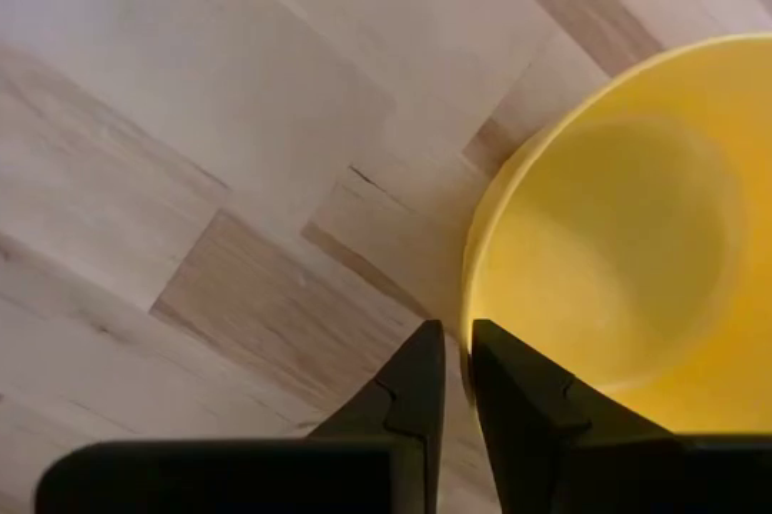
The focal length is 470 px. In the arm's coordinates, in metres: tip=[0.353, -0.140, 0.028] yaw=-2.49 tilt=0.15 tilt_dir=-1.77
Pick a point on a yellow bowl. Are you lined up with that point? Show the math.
Yellow bowl: pixel (665, 252)
Spot straight below the gripper: (437, 286)
Gap right in the image ≈ 0.075 m
Gap up in the image ≈ 0.009 m
Image right, in the arm's axes = (cos(yaw), sin(yaw)) = (cos(-2.49), sin(-2.49)) = (-0.795, -0.606)
Image up, in the arm's axes = (-sin(yaw), cos(yaw)) = (0.606, -0.795)
Move = gap right · image right + gap up · image up = 0.075 · (-0.795, -0.606) + 0.009 · (0.606, -0.795) = (-0.054, -0.053) m
New position = tip + move = (0.353, -0.140) + (-0.054, -0.053) = (0.299, -0.193) m
Length of the move = √((-0.054)² + (-0.053)²) = 0.076 m
Lined up (within 0.02 m)? 0.076 ≥ 0.02, so no
